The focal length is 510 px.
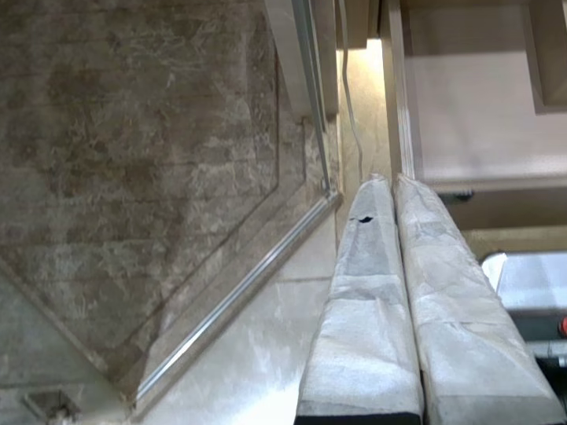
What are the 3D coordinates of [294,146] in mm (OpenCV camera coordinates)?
(25, -137, 1085)

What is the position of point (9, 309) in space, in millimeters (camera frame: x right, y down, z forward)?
(-504, 183, 1021)

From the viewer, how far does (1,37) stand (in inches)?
47.95

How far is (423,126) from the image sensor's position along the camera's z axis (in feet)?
2.67

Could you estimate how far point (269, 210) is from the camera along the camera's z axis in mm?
1035

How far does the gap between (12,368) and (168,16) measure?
0.78m

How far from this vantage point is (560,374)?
29.34 inches

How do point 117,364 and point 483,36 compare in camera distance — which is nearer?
point 483,36

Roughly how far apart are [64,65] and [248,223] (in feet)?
1.78

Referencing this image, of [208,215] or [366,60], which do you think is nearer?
[208,215]

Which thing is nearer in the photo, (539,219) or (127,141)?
(539,219)

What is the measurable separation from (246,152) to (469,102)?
464mm

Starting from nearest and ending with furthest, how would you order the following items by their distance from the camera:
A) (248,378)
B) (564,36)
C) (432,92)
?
(564,36)
(432,92)
(248,378)

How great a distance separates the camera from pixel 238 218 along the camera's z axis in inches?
40.59

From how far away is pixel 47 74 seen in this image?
1.18 meters

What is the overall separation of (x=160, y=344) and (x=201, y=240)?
0.20 m

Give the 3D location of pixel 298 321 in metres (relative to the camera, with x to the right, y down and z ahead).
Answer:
(0.030, 0.210, 0.986)

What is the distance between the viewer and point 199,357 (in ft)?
3.21

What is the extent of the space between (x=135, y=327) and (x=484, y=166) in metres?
0.69

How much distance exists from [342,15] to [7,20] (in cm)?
82.0

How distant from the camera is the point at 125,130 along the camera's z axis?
111.2 centimetres

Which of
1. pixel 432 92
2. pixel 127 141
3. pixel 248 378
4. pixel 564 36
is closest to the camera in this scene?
pixel 564 36

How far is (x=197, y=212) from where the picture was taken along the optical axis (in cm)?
103.8
